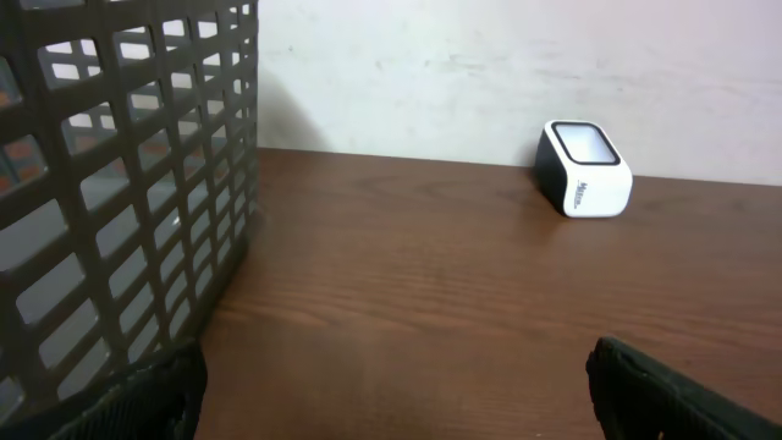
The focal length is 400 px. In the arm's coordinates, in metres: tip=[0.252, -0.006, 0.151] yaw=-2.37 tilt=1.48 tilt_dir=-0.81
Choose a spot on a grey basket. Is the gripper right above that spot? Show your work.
Grey basket: at (128, 72)
Where the gripper would land: below the image
Gap right in the image ≈ -0.111 m
Gap up in the image ≈ 0.102 m
Image right, in the arm's axes = (cos(yaw), sin(yaw)) = (cos(-2.37), sin(-2.37)) = (-0.717, -0.697)
Image up, in the arm's axes = (-sin(yaw), cos(yaw)) = (0.697, -0.717)
Move = gap right × image right + gap up × image up = -0.111 × (-0.717, -0.697) + 0.102 × (0.697, -0.717) = (0.151, 0.004) m
Target = tip + move = (0.252, -0.006) + (0.151, 0.004) = (0.403, -0.002) m
Distance to move = √(0.151² + 0.004²) = 0.151 m
Lined up (within 0.02 m)? 0.151 ≥ 0.02, so no
